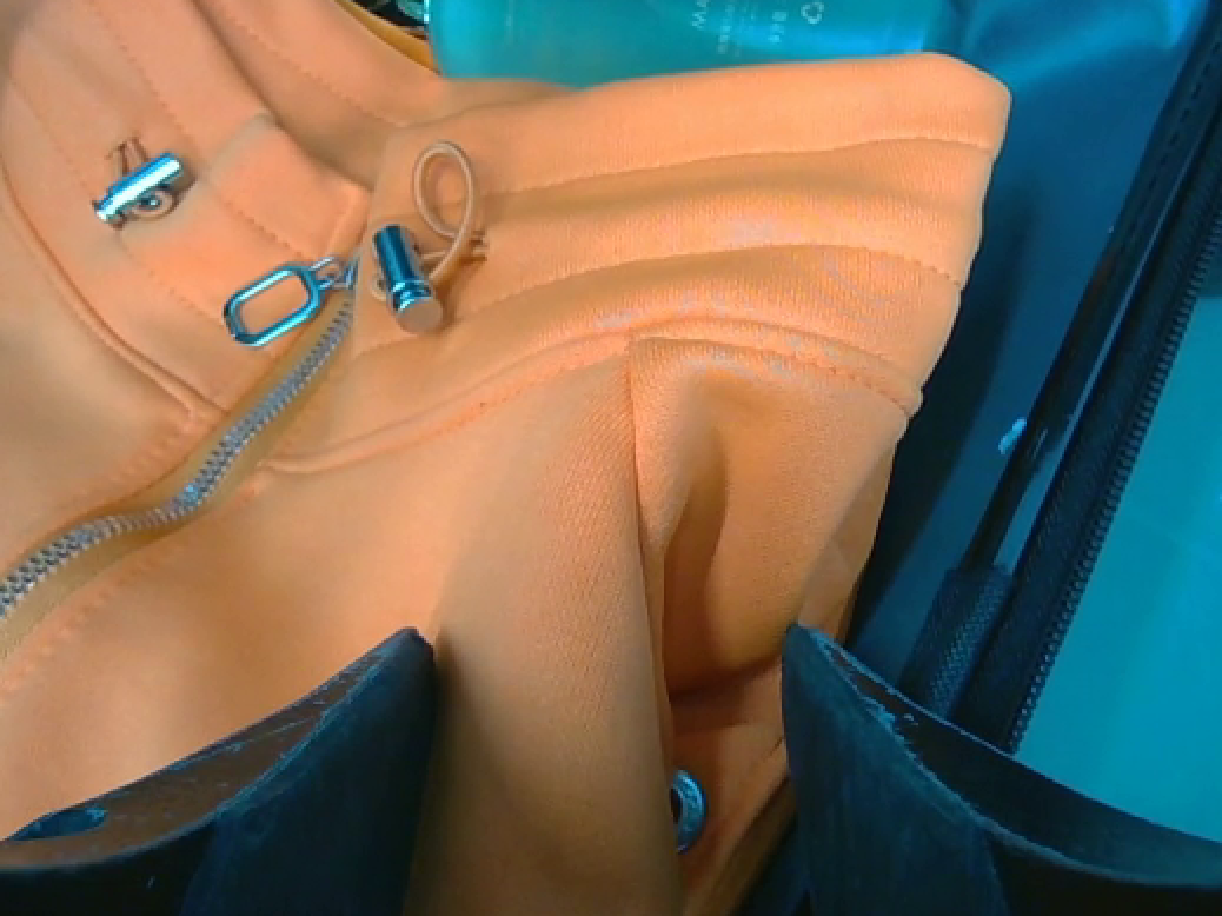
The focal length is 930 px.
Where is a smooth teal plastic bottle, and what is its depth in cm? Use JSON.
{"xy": [679, 10], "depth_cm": 21.6}
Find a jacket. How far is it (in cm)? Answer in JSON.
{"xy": [655, 257], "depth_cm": 15.2}
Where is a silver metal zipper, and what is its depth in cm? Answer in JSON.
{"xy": [43, 563], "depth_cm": 17.7}
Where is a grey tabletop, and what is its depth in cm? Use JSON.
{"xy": [1197, 658], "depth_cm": 24.3}
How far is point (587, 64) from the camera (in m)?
0.224
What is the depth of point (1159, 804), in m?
0.234
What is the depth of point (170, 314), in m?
0.203
